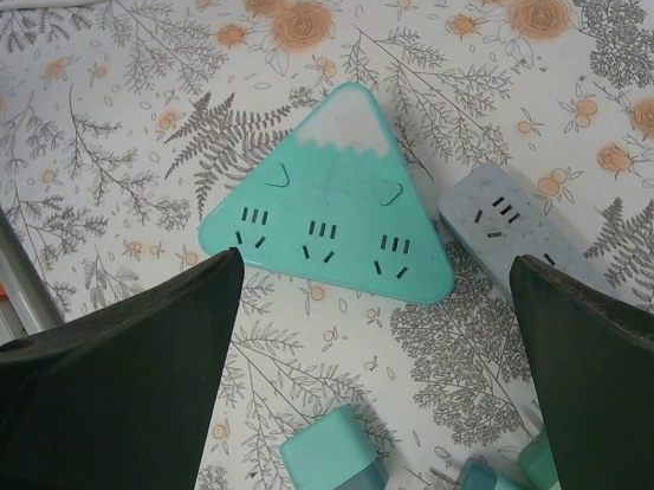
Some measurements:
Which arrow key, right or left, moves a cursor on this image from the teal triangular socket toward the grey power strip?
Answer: right
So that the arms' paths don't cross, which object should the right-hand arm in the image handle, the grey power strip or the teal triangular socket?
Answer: the grey power strip
